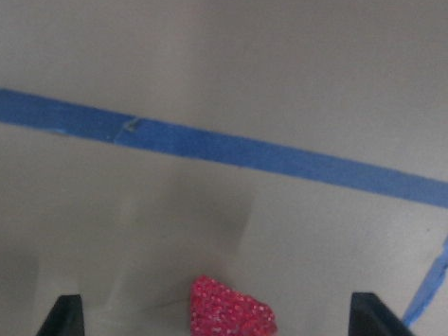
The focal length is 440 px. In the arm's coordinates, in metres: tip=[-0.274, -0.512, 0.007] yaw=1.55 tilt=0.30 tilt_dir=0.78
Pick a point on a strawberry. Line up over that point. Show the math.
Strawberry: at (233, 327)
Going straight down, the gripper lands at: (214, 305)
Error right in the image ~ 0.002 m
Error up in the image ~ 0.004 m
Image right, in the arm's axes = (cos(yaw), sin(yaw)) = (cos(1.55), sin(1.55)) = (0.021, 1.000)
Image up, in the arm's axes = (-sin(yaw), cos(yaw)) = (-1.000, 0.021)
Move = error right * image right + error up * image up = 0.002 * (0.021, 1.000) + 0.004 * (-1.000, 0.021) = (-0.004, 0.002) m
Target = tip + move = (-0.274, -0.512) + (-0.004, 0.002) = (-0.278, -0.510) m
Distance to move = sqrt((-0.004)**2 + 0.002**2) = 0.004 m
Lined up before moving (within 0.02 m)? 0.004 < 0.02, so yes
